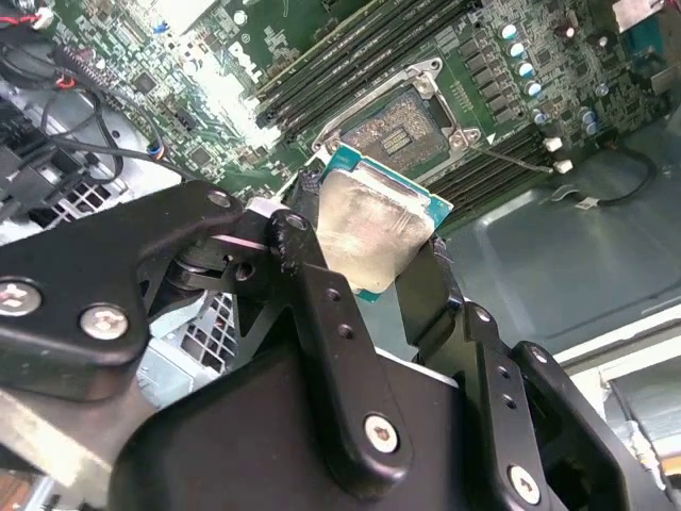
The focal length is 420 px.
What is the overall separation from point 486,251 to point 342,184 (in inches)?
7.78

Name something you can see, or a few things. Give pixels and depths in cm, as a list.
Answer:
- cpu (367, 227): 14.6 cm

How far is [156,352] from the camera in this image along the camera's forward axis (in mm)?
311

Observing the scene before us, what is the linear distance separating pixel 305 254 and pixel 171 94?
9.23 inches

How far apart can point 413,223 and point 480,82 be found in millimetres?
172

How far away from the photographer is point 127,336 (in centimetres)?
6.0

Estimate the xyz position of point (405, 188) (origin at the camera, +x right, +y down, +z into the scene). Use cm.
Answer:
(2.3, -2.2, 14.1)

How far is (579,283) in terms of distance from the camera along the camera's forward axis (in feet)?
0.78

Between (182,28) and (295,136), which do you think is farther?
(295,136)

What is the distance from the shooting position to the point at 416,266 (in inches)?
5.89

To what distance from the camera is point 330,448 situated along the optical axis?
2.39 inches

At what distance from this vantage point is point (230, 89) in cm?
28.0

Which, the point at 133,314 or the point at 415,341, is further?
the point at 415,341

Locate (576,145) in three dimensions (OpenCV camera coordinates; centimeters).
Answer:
(16.8, -7.7, 29.6)

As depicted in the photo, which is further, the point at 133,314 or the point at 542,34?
the point at 542,34

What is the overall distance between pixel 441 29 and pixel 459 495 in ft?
0.85

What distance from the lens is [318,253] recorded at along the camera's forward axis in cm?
10.4

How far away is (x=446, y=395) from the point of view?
0.287 ft
